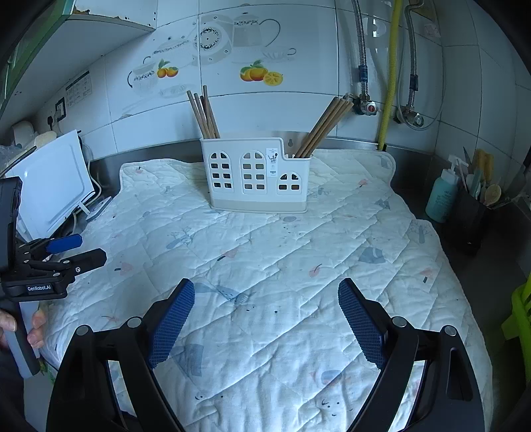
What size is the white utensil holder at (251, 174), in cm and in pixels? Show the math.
True span: about 18.6 cm
Opposite edges: (206, 174), (308, 175)
Apparent span = sqrt((308 - 206)^2 + (175 - 174)^2) = 102 px
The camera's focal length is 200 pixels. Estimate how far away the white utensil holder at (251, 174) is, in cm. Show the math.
Distance = focal length * true span / apparent span = 200 * 18.6 / 102 = 36.5 cm
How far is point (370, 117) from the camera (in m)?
0.411
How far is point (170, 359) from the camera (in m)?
0.166
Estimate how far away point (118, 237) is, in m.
0.336
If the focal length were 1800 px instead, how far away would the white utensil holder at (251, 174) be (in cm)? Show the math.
Distance = focal length * true span / apparent span = 1800 * 18.6 / 102 = 328.2 cm
